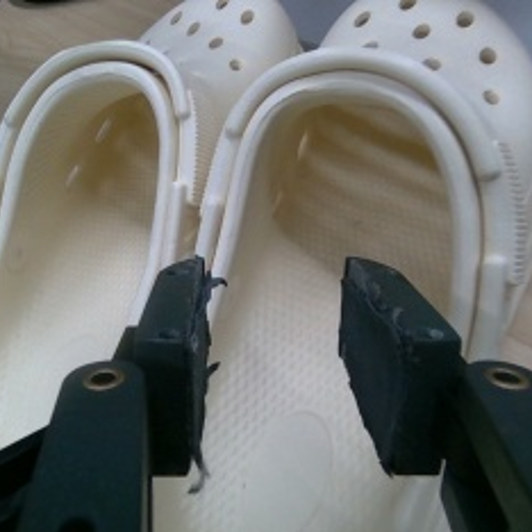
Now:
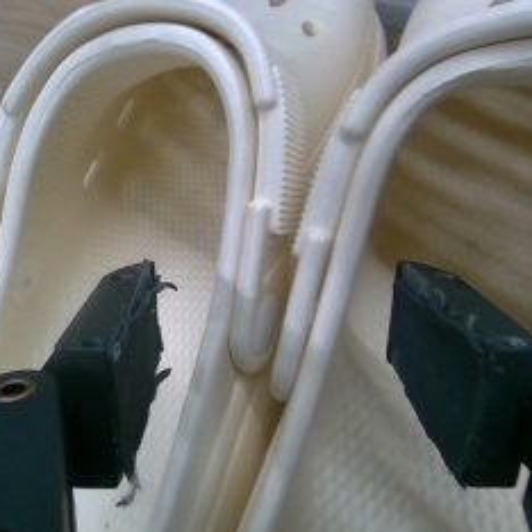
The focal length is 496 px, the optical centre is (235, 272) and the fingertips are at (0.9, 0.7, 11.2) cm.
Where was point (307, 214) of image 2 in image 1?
[207, 188]
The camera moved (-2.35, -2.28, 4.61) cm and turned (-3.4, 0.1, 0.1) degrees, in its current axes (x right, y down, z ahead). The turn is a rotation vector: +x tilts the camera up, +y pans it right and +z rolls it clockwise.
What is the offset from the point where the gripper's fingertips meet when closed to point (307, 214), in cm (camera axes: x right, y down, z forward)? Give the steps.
Match in image 1: (207, 188)
Lens distortion: small
With the camera's turn undone = (207, 188) rotated by (3.4, -0.1, -0.1) degrees = (206, 157)
Shift in x = 206 - 307 = -101 px
Pixels from centre = 206 - 235 = -29 px
Depth = (focal length * move right - pixels from centre * move ahead) / shift = (496 * (-2.35) - (-29) * 4.61) / (-101) = (-1165.6 - (-133.69)) / (-101) = -1031.91 / (-101) = 10.2 cm
Right of the camera = (x - centre x) * depth / focal length = (307 - 235) * 10.2 / 496 = 1.5 cm
Down from the camera = (y - centre y) * depth / focal length = (214 - 272) * 10.2 / 496 = -1.2 cm
From the fingertips = (right, down, depth) - fingertips = (1.5, -1.2, 10.2) - (0.9, 0.7, 11.2) = (0.6, -1.9, -1.0) cm
Between the fingers? no
